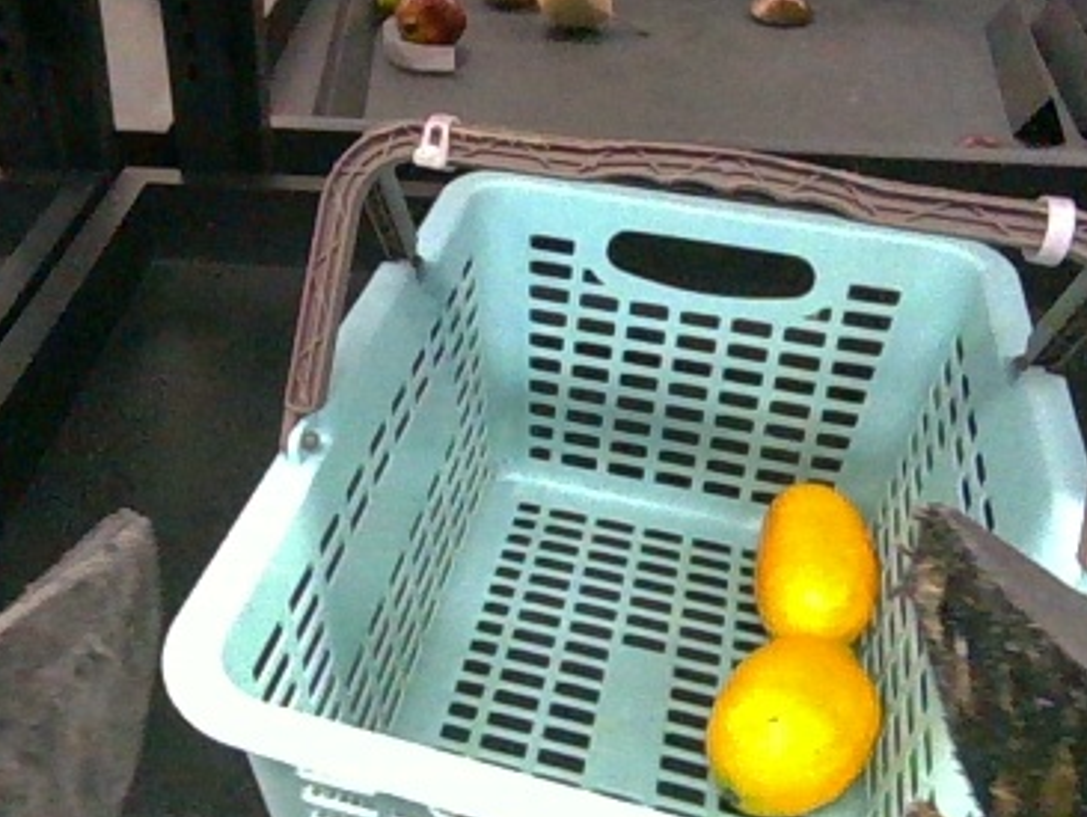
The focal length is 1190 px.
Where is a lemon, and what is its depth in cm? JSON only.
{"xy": [818, 557], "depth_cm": 57.9}
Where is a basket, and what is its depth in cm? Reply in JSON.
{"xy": [351, 545], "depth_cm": 48.5}
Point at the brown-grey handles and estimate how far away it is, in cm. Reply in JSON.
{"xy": [735, 182], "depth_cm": 40.0}
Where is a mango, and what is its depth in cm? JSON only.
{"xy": [794, 726], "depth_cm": 50.8}
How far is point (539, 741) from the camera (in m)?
0.557
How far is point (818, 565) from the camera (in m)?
0.575
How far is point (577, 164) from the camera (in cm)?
41.5
